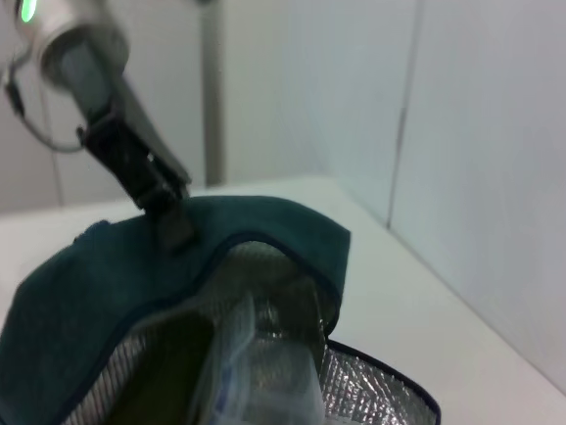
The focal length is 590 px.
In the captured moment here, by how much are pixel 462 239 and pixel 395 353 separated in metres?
0.135

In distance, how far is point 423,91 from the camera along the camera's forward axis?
1.998ft

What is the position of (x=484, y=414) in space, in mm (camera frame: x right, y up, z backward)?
(171, -172, -509)

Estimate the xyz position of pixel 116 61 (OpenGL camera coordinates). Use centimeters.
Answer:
(-9.9, 9.0, -35.5)

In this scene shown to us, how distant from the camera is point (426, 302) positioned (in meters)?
0.639

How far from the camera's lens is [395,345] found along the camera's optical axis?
0.579m

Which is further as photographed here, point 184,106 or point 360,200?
point 184,106

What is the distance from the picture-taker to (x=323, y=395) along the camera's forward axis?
397mm

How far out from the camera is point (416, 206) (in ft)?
2.173

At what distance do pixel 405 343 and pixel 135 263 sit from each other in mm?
360

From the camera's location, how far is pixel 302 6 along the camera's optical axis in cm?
80.9

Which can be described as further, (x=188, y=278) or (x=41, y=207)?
(x=41, y=207)

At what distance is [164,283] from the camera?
0.299 meters

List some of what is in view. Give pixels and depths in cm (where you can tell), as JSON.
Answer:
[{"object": "bag", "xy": [96, 276], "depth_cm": 28.7}, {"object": "dark green cucumber", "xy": [150, 380]}, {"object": "clear lunch box", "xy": [257, 380]}]

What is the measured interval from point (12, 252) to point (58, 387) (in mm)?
434

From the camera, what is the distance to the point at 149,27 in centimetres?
114.8

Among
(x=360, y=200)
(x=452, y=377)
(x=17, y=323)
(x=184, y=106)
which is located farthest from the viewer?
(x=184, y=106)

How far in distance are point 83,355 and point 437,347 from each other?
0.389m
